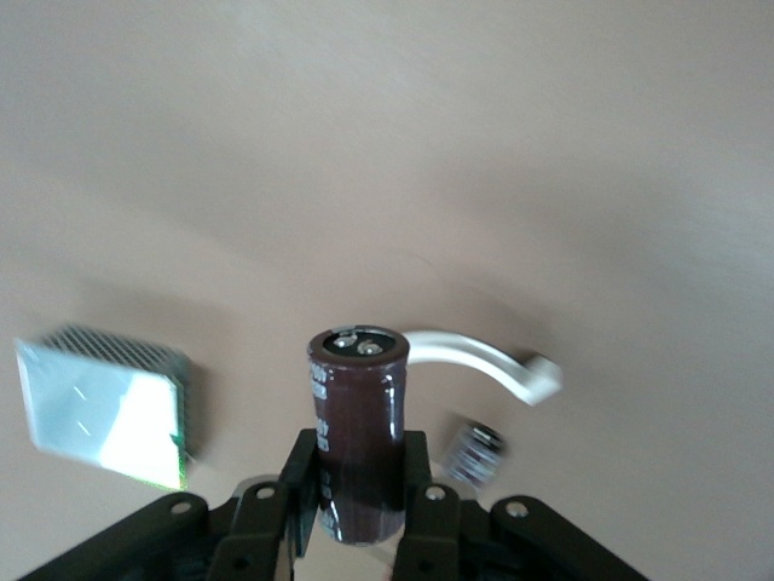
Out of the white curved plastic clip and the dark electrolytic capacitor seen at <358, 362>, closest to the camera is the dark electrolytic capacitor.
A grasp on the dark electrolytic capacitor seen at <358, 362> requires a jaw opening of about 2.4 cm.
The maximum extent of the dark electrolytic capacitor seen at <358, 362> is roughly 6.5 cm.
